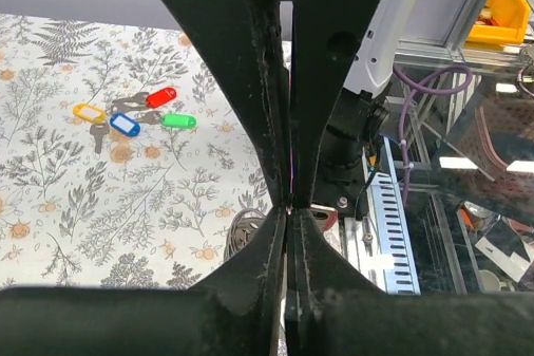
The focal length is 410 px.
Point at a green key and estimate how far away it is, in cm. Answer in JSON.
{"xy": [183, 122], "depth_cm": 58.2}
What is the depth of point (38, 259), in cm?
43.6
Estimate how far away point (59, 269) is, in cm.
43.2
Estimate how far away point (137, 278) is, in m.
0.437
